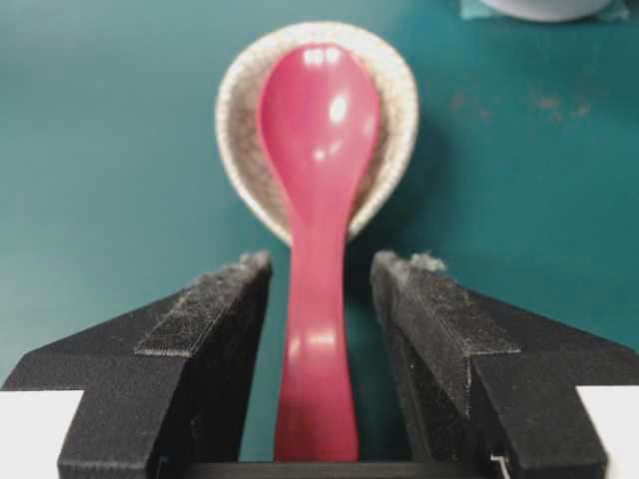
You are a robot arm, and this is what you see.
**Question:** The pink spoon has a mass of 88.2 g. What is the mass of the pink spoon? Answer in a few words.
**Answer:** 88.2 g

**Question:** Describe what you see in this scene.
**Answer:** A glossy pink spoon lies with its bowl end over a small speckled, cream-coloured dish on a dark teal surface. Two dark gripper fingers reach in from the bottom on either side of the spoon's handle. Part of another pale object is visible at the top right edge.

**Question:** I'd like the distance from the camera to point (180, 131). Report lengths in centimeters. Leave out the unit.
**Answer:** 22.7

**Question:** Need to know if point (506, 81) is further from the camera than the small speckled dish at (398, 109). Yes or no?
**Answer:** yes

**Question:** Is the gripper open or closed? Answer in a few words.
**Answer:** It is open.

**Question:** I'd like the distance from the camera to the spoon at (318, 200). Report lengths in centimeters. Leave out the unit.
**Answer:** 17.7

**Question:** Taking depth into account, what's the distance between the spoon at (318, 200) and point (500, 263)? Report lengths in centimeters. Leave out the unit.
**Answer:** 5.6

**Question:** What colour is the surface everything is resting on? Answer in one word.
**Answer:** Teal

